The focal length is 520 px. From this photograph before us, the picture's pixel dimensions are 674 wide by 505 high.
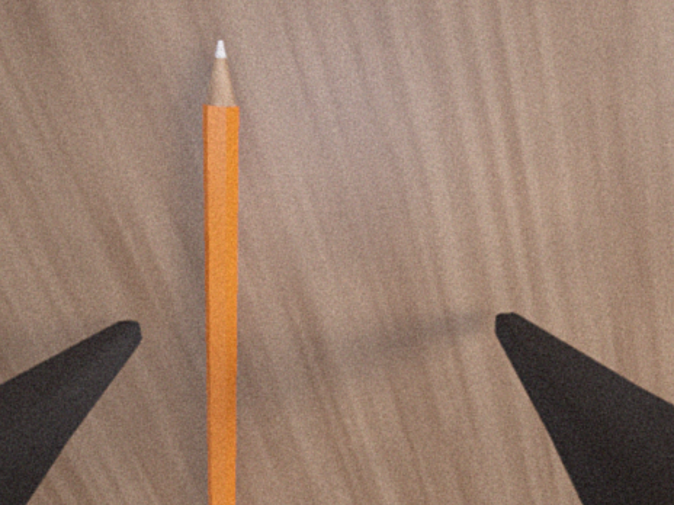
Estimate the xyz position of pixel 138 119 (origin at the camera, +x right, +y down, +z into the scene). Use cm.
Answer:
(-4.1, -2.7, 10.9)

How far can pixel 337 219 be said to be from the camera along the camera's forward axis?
0.114 metres

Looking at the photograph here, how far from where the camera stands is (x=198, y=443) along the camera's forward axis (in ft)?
0.445

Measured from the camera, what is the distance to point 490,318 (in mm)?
121

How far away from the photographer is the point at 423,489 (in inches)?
5.45

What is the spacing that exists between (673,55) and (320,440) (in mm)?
116

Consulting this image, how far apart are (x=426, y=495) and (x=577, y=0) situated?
0.122m

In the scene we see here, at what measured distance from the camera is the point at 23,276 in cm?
12.1

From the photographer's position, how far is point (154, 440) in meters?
0.136

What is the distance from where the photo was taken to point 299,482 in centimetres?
13.9

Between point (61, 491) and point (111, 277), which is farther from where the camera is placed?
point (61, 491)

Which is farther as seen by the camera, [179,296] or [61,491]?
[61,491]

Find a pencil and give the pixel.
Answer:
(221, 286)

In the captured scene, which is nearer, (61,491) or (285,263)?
(285,263)

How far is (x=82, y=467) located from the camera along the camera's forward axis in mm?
140

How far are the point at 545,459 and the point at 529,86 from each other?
0.306 feet

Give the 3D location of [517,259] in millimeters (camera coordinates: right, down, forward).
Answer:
(40, 1, 116)

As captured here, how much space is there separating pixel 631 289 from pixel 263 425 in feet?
0.309
